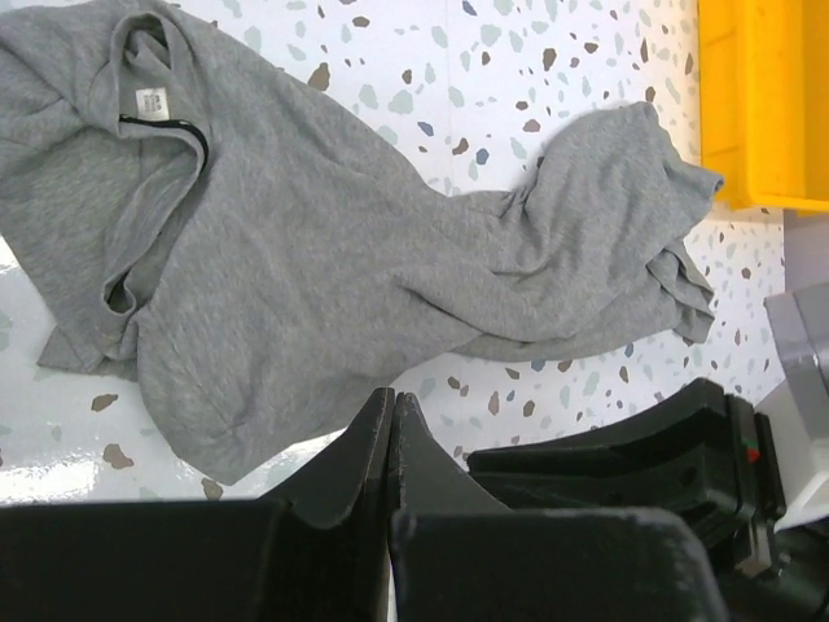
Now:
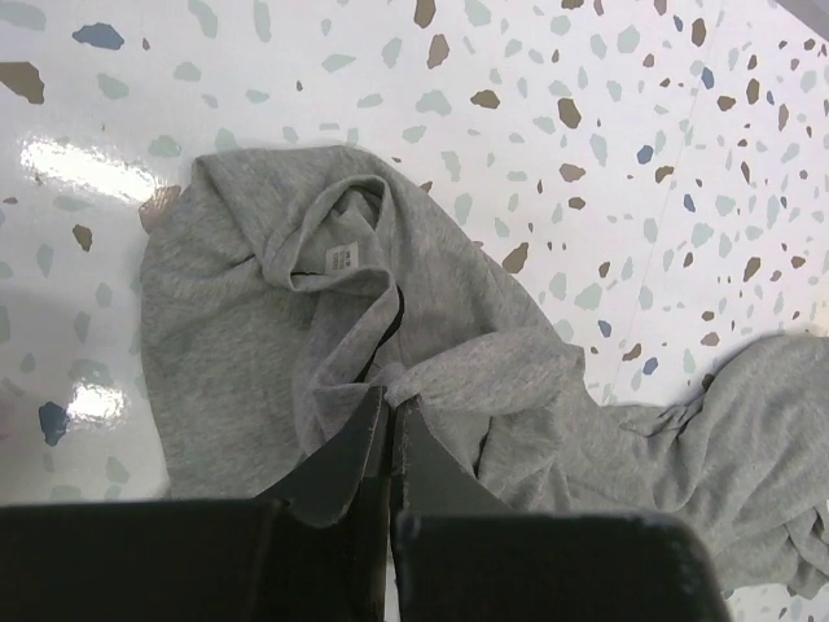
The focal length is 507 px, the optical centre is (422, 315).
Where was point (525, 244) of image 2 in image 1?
[324, 64]
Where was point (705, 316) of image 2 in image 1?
[519, 106]
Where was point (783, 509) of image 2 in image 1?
[640, 254]
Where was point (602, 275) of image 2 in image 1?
[408, 82]
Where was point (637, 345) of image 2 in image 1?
[463, 139]
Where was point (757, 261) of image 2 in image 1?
[551, 51]
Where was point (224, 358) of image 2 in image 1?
[70, 202]
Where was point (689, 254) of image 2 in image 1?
[485, 53]
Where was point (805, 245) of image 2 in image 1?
[592, 32]
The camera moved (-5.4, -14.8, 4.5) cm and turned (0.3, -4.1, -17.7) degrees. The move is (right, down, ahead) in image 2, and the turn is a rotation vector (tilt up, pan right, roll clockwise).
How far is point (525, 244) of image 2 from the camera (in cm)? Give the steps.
Match in image 1: (324, 64)
Lens distortion: small
Without the rotation = (324, 64) rotated by (-0.3, 4.1, 17.7) degrees = (440, 56)
Disparity in y = 56 - 244 = -188 px
Pixels from centre = 56 - 315 = -259 px
Depth = (focal length · move down - pixels from centre · move ahead) / disparity = (507 · (-14.8) - (-259) · 4.5) / (-188) = (-7503.6 - (-1165.5)) / (-188) = -6338.1 / (-188) = 33.7 cm
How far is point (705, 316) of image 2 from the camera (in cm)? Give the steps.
Match in image 1: (519, 106)
Lens distortion: small
Without the rotation = (519, 106) rotated by (-0.3, 4.1, 17.7) degrees = (617, 150)
Disparity in y = 150 - 316 = -166 px
Pixels from centre = 150 - 315 = -165 px
Depth = (focal length · move down - pixels from centre · move ahead) / disparity = (507 · (-14.8) - (-165) · 4.5) / (-166) = (-7503.6 - (-742.5)) / (-166) = -6761.1 / (-166) = 40.7 cm
